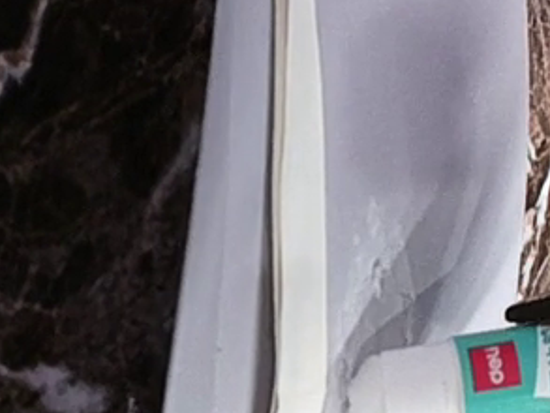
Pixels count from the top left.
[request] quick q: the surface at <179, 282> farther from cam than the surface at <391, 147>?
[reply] No.
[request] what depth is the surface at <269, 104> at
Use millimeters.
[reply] 115 millimeters.
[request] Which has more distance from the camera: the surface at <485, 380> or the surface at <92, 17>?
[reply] The surface at <485, 380>.
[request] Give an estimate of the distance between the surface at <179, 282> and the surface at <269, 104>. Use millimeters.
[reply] 35 millimeters.
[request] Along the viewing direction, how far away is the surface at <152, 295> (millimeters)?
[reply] 104 millimeters.
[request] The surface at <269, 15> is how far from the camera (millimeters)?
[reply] 113 millimeters.
